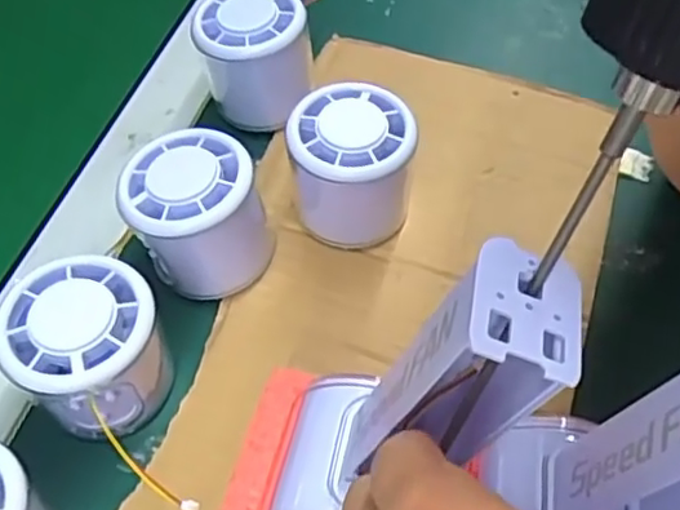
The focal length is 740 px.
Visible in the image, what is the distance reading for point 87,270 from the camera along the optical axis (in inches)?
11.67

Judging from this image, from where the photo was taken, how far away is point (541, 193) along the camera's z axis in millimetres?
379

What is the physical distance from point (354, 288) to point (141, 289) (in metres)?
0.101

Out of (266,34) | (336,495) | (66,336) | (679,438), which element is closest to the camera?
(679,438)

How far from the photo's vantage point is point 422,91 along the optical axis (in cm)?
41.4

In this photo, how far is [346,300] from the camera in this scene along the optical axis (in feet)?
1.133

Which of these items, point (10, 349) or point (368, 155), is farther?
point (368, 155)

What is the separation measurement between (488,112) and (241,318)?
0.585 ft

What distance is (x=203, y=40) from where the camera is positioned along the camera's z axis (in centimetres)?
36.5

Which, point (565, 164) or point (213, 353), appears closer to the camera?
point (213, 353)

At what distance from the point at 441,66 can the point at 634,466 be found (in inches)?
11.09

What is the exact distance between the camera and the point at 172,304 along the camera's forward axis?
0.342 meters

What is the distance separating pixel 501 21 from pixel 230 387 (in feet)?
0.956

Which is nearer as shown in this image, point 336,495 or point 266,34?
point 336,495

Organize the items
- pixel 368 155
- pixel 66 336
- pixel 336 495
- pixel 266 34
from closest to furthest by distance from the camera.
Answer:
1. pixel 336 495
2. pixel 66 336
3. pixel 368 155
4. pixel 266 34

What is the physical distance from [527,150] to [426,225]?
7.5cm

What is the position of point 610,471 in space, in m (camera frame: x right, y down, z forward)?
(0.075, 0.060, 0.203)

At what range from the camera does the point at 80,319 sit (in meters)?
0.280

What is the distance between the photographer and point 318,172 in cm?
31.6

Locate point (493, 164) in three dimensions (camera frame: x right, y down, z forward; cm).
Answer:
(8.1, -4.8, 38.9)

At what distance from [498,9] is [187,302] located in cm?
27.5

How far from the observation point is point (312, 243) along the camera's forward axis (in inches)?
14.20

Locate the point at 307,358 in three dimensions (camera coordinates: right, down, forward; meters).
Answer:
(-0.014, 0.045, 0.328)
